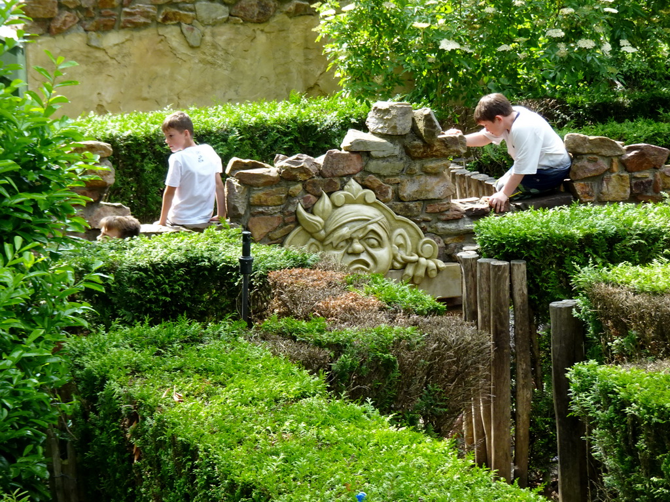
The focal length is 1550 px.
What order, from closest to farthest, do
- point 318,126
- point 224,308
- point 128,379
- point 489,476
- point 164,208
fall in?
point 489,476 < point 128,379 < point 224,308 < point 164,208 < point 318,126

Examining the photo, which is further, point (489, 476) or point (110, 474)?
point (110, 474)

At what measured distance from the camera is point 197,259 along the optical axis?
8.80 m

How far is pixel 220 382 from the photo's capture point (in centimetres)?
620

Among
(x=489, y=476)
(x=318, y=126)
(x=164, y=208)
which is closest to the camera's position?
(x=489, y=476)

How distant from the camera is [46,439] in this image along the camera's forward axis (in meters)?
6.88

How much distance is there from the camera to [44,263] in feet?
20.2

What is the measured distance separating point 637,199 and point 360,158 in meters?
2.60

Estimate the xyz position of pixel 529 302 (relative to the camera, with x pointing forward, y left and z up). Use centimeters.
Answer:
(924, -116, -31)

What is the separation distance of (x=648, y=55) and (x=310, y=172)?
9.69 metres

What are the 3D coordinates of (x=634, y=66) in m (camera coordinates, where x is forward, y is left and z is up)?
(20.47, -3.96, 2.45)

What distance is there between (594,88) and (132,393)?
13.7 m

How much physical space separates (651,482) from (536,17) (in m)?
13.2

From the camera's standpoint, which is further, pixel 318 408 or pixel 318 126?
pixel 318 126

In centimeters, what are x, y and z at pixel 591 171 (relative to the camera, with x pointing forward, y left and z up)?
(1310, -217, 67)

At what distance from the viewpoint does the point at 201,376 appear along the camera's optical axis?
6332 mm

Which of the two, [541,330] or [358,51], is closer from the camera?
[541,330]

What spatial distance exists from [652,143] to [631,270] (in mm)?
8673

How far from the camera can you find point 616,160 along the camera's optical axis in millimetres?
13172

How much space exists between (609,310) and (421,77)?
11740 millimetres

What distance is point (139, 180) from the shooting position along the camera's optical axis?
1602cm

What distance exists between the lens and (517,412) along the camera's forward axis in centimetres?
905

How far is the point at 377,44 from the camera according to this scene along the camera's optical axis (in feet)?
63.1
